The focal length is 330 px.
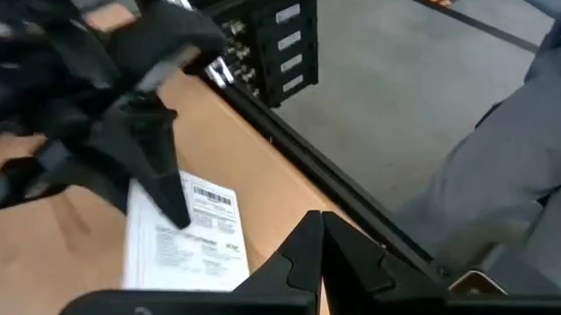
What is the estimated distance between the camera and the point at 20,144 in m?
0.34

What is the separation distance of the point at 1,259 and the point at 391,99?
138.4 centimetres

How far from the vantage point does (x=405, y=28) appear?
171.1 centimetres

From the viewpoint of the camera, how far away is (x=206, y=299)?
3.5 cm

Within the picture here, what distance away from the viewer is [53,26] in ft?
0.58

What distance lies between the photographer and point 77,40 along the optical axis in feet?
0.60

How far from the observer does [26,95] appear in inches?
6.64

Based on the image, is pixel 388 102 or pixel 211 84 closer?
pixel 211 84

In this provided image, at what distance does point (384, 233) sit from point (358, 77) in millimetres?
1384

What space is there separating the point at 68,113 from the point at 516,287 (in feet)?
0.84

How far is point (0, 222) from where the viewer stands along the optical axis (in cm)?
28.7

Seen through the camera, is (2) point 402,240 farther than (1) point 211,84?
No

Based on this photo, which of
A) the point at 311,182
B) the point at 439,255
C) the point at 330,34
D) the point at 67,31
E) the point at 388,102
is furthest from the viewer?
the point at 330,34

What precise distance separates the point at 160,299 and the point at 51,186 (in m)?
0.22

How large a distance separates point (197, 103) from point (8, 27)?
0.19 m

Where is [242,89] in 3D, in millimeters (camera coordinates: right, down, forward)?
(-40, -72, 350)

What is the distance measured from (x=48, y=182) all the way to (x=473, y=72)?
1.66 meters

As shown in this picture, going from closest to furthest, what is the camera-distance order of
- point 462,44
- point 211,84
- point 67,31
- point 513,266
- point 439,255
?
point 513,266, point 67,31, point 439,255, point 211,84, point 462,44

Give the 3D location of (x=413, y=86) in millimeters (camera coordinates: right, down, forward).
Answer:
(597, -315, 1436)

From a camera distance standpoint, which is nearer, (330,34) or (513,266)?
(513,266)

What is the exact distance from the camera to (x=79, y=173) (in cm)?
19.9

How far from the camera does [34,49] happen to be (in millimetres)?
163

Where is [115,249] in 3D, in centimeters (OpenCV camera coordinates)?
(-13.0, 7.3, 25.8)
